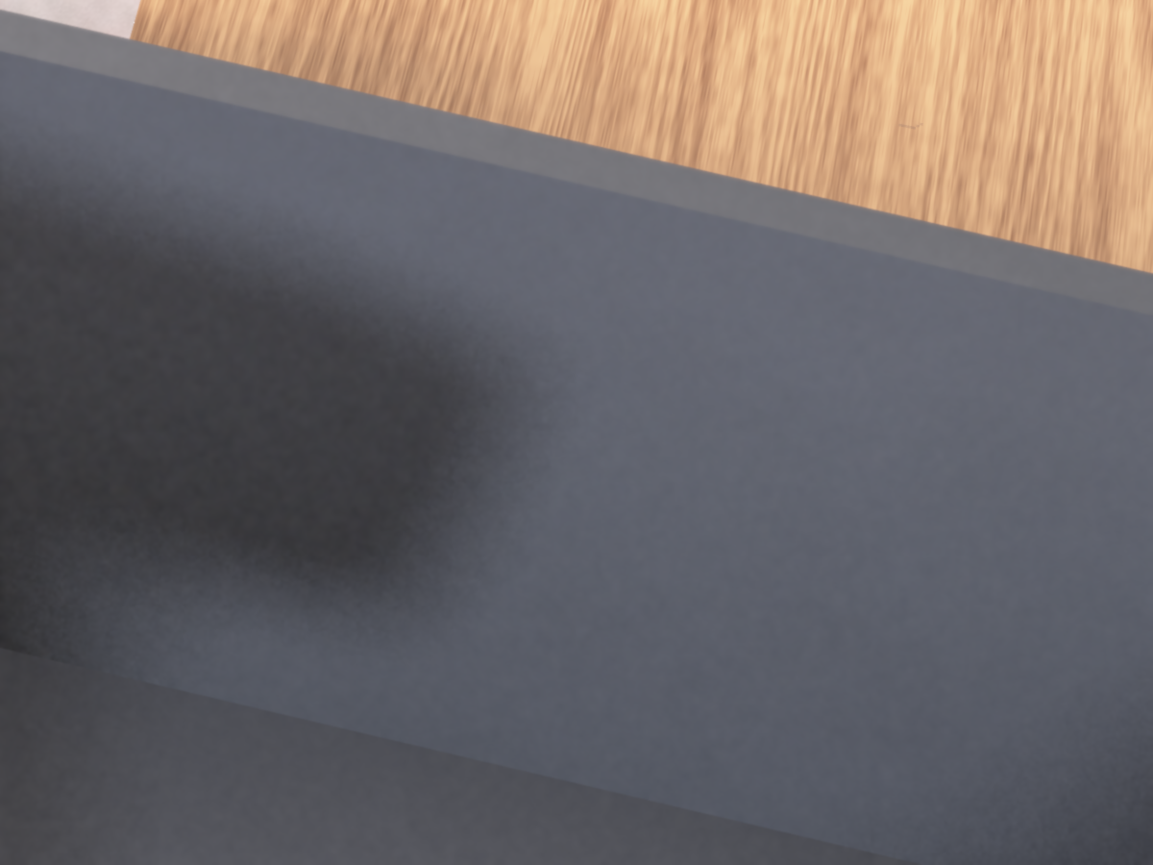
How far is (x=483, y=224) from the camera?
58.7 centimetres

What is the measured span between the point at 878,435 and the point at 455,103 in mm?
227

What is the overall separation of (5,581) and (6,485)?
30mm

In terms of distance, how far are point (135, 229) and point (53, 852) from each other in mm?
138

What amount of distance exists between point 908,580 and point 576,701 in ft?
0.26

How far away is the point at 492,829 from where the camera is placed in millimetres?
699

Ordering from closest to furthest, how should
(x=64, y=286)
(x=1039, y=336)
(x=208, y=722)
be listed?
(x=1039, y=336)
(x=64, y=286)
(x=208, y=722)

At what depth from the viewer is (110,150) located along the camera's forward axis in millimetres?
592

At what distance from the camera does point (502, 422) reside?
62.6 cm

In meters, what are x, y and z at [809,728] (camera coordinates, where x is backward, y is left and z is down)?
(-0.677, -0.042, 0.053)

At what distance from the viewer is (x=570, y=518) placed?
0.64 m

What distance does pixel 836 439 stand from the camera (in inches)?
24.07

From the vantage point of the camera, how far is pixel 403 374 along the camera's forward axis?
621 millimetres

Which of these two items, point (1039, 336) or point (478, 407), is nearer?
point (1039, 336)

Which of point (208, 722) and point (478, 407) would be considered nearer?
point (478, 407)

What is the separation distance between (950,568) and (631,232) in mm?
92

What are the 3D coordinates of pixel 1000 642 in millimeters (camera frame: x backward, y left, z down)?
(-646, -73, 36)

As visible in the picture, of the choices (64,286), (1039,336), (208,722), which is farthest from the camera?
(208,722)

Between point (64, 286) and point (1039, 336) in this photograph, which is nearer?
point (1039, 336)

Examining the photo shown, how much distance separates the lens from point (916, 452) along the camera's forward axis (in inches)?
24.01

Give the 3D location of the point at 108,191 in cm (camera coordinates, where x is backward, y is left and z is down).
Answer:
(-60.0, 7.5, -3.8)

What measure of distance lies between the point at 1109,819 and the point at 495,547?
0.12 metres

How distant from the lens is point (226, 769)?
70.1 centimetres
